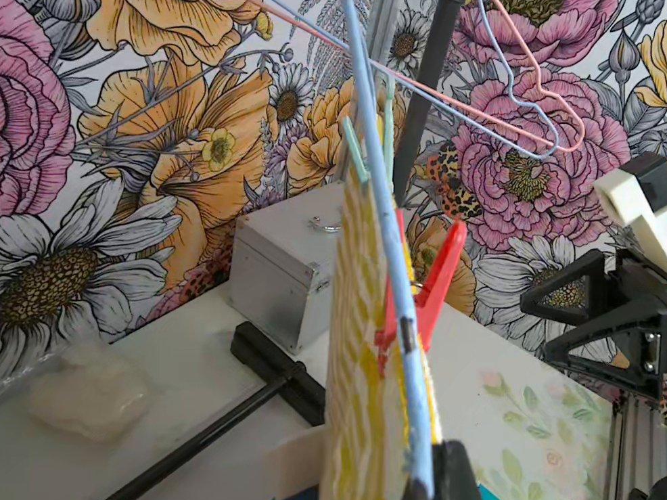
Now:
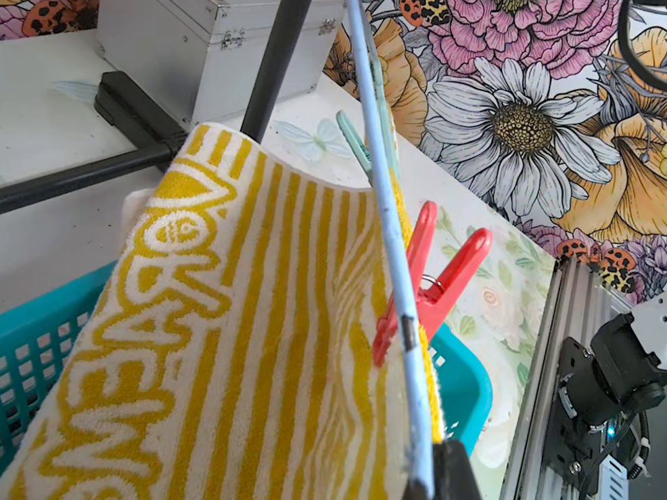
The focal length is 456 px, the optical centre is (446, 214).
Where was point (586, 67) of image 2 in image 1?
[602, 234]
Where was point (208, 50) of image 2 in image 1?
[307, 298]
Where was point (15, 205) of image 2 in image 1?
[195, 453]
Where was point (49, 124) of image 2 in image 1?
[205, 375]
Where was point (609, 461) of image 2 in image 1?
out of view
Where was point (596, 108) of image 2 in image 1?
hidden
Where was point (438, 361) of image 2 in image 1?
out of view
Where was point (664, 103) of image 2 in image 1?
out of view
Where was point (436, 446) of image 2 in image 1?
on the gripper
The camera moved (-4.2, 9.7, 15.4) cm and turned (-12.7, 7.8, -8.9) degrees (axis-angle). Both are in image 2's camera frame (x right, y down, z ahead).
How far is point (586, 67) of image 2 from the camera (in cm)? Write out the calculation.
Same point in image 1: (602, 234)
Lens distortion: small, but non-square pixels can throw off triangulation
Estimated depth: about 71.6 cm
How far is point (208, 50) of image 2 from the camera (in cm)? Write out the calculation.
Same point in image 1: (307, 298)
Lens distortion: small, but non-square pixels can throw off triangulation
Estimated depth: about 49.8 cm
